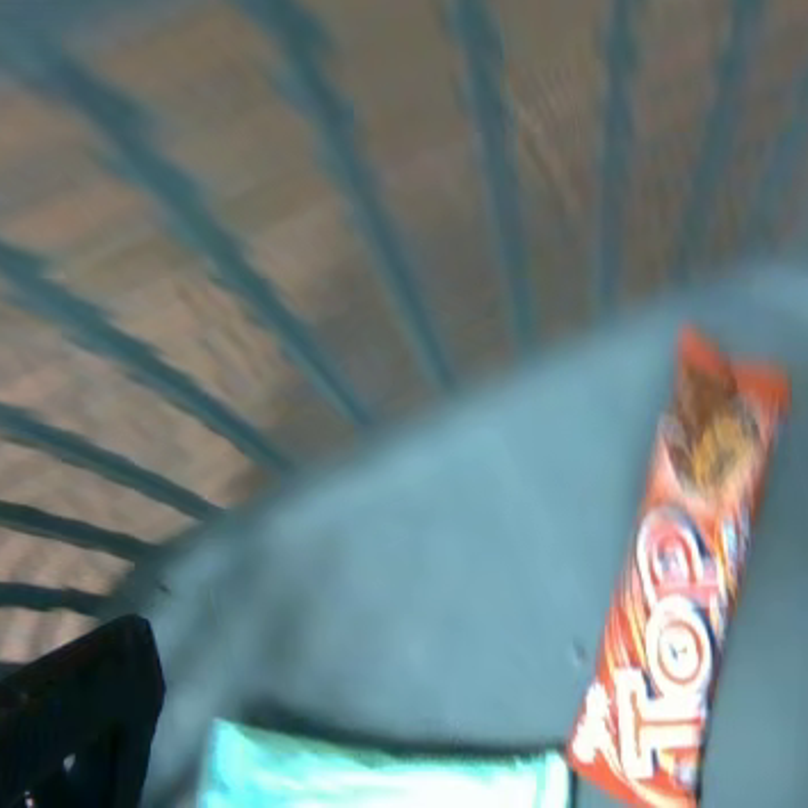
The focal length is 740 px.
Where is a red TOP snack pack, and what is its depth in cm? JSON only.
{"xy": [633, 749], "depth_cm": 26.3}
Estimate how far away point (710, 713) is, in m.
0.278
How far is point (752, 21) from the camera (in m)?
0.194
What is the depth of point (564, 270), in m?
0.263
